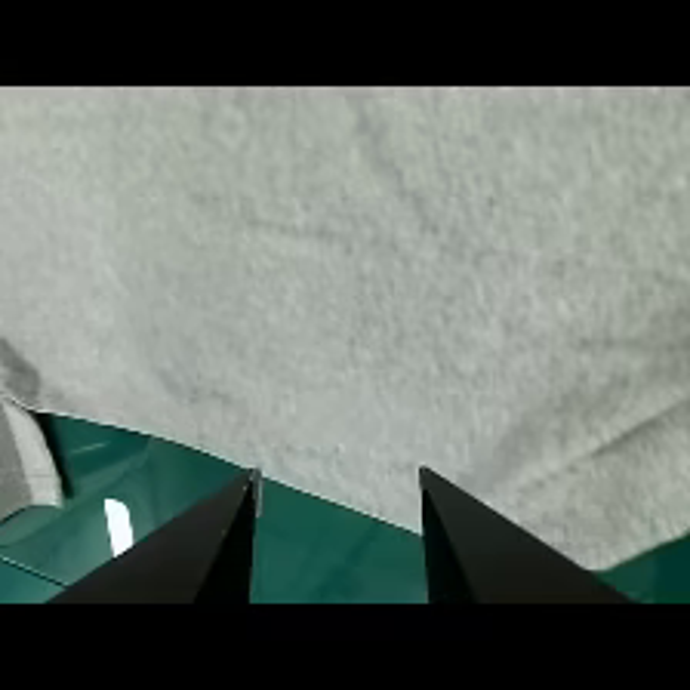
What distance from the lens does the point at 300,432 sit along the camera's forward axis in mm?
349

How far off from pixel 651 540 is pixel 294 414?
6.41 inches

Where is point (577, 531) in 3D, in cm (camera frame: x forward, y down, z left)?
(28.6, 6.0, -11.3)

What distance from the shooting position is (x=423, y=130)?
0.264 m

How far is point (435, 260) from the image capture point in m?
0.280

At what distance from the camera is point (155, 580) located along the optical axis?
111 mm

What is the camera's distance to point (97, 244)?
37.6 cm

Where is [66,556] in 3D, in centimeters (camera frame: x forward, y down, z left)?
(50.9, 12.4, 16.8)

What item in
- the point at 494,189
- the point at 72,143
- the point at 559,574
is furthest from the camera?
the point at 72,143

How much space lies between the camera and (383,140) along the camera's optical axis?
274mm

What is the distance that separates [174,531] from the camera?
0.427 feet

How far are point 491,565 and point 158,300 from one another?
0.928ft

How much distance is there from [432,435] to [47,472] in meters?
0.282

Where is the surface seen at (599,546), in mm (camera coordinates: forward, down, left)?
(284, 66, -120)

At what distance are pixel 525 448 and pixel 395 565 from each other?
0.099 m

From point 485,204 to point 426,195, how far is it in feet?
0.077

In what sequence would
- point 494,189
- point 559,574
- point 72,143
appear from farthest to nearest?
point 72,143
point 494,189
point 559,574

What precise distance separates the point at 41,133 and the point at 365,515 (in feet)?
0.841

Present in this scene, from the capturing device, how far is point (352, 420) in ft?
1.080

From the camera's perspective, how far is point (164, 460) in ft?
1.360

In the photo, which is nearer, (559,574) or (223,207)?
(559,574)

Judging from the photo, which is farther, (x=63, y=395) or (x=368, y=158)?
(x=63, y=395)
